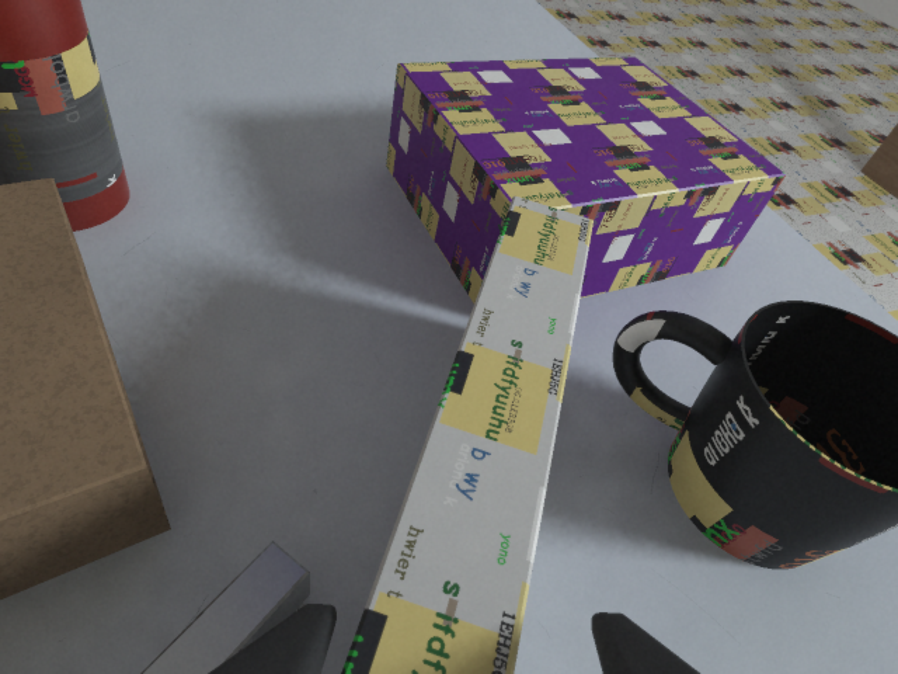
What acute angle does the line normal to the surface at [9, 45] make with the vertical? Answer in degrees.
90°
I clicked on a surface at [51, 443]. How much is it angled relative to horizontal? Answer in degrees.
0°
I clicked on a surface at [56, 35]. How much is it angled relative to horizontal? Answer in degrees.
90°
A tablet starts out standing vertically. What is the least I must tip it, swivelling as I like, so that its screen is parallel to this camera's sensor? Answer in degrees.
47°
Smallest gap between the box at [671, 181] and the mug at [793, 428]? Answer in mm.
48 mm
